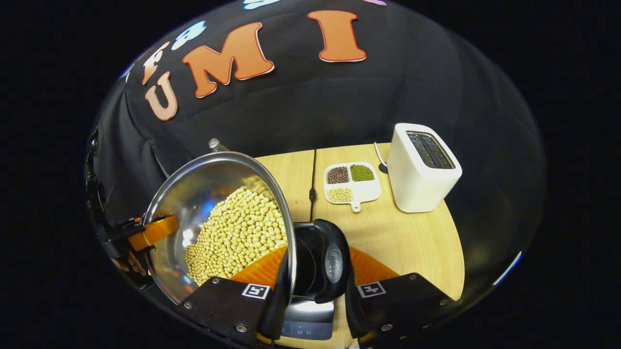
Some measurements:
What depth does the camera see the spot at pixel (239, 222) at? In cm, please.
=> Maybe 19.0 centimeters.
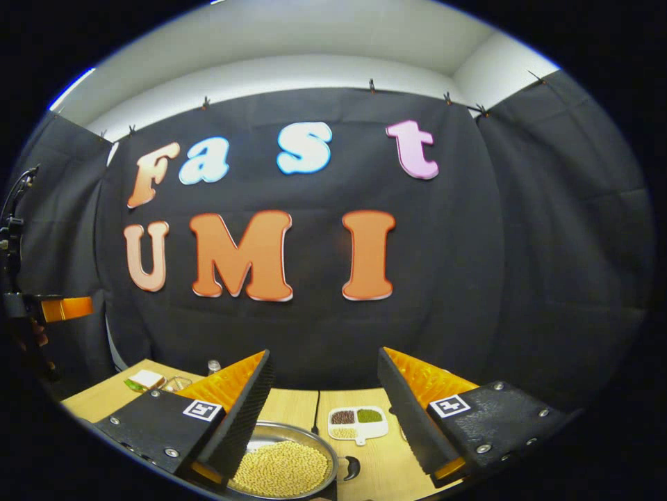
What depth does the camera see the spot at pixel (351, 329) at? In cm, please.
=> Maybe 65.3 centimeters.
